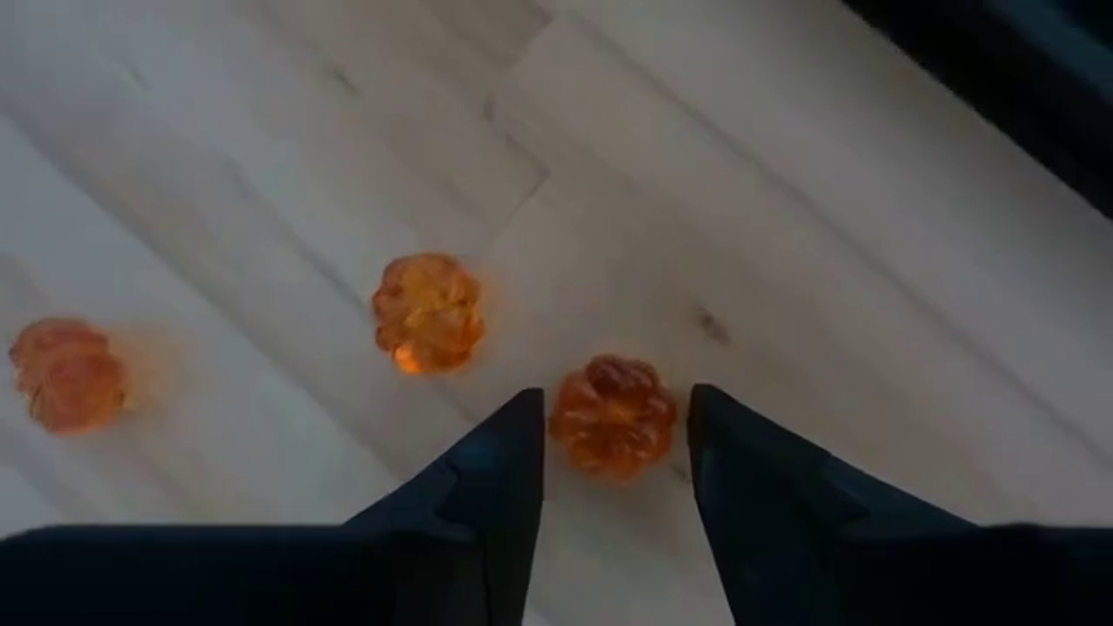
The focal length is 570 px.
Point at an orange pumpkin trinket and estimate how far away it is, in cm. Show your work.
Position in the image: (613, 418)
Endpoints: (580, 370), (645, 465)
Apparent size = sqrt((645 - 580)^2 + (465 - 370)^2) = 115 px
Actual size ≈ 2.1 cm
Distance from the camera = focal length * actual size / apparent size = 570 * 2.1 / 115 = 10.4 cm
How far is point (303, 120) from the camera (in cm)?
12.3
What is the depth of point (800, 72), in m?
0.115
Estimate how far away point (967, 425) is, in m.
0.111
